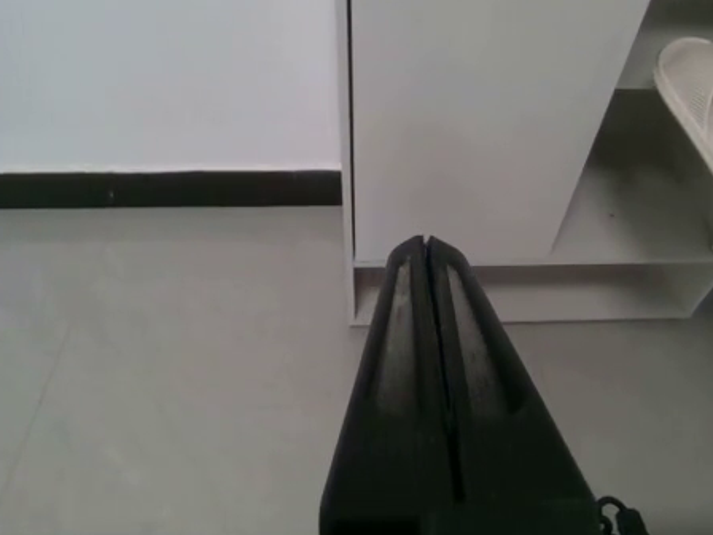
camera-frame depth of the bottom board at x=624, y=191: 59.3 centimetres
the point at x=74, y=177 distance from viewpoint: 70.3 centimetres
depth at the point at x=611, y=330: 62.9 centimetres
